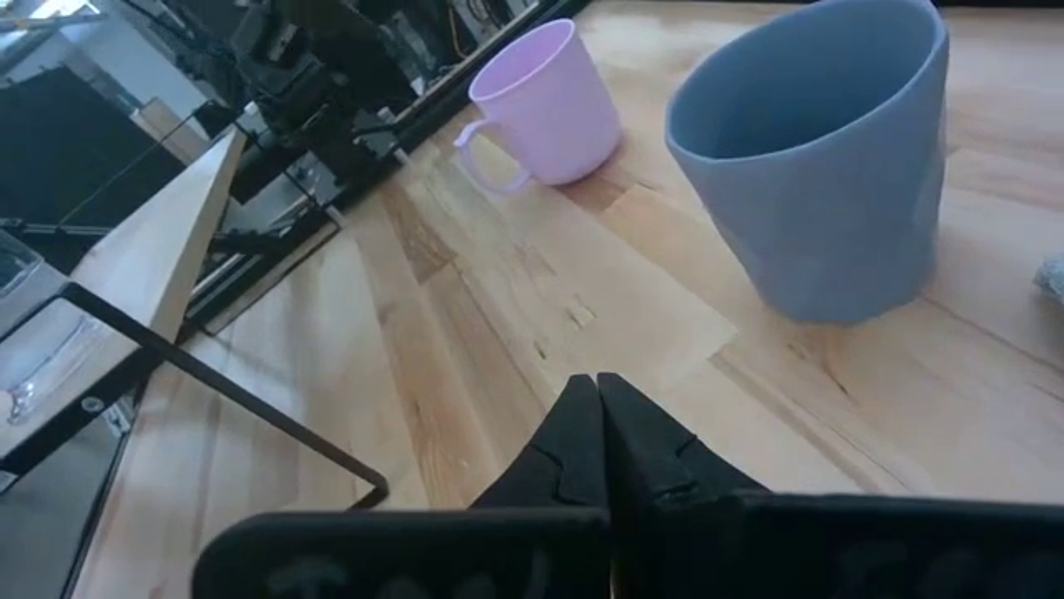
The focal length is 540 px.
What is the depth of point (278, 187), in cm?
90.9
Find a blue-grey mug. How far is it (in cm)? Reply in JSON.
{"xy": [828, 248], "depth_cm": 18.8}
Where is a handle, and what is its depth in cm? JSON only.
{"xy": [482, 123], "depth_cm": 37.4}
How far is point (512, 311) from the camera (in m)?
0.348
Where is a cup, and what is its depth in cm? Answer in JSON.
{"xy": [537, 90], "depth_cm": 34.6}
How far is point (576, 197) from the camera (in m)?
0.395
